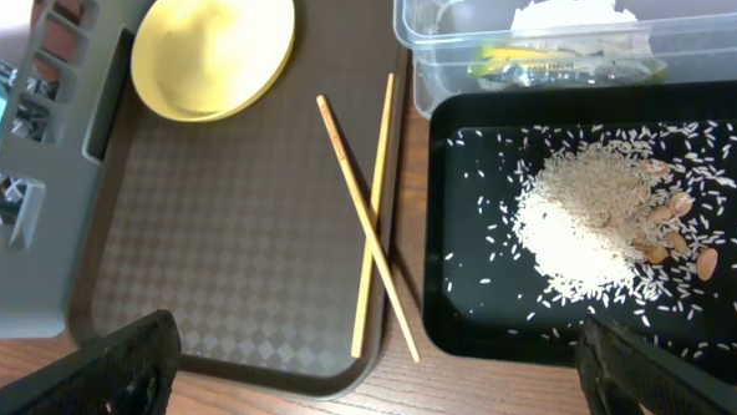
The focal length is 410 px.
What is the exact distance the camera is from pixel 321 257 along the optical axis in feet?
1.109

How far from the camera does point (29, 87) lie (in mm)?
346

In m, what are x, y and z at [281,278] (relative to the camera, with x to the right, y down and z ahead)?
(-0.073, 0.060, 0.343)

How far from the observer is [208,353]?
0.344m

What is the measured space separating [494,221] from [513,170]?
0.043 meters

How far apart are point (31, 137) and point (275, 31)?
0.773ft

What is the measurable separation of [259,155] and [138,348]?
1.017 ft

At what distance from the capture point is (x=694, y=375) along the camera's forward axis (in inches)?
2.66

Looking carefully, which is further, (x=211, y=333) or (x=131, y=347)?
(x=211, y=333)

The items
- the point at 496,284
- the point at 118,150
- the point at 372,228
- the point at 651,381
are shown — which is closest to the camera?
the point at 651,381

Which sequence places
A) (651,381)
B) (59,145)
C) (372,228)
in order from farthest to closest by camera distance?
(59,145) → (372,228) → (651,381)

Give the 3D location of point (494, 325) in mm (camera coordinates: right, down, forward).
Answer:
(92, 85, 292)

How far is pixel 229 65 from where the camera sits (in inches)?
16.01

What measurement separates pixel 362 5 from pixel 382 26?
3.4 cm

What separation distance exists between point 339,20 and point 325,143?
12.9 centimetres

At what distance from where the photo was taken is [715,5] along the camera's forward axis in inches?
12.07

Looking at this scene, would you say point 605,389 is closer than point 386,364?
Yes

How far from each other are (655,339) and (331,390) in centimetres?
22.7

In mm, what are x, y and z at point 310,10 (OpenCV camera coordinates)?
(-58, -198, 402)

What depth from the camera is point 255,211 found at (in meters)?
0.364

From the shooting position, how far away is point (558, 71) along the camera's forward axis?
0.277 metres

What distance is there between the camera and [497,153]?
32.1 centimetres

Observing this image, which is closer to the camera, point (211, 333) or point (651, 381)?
point (651, 381)
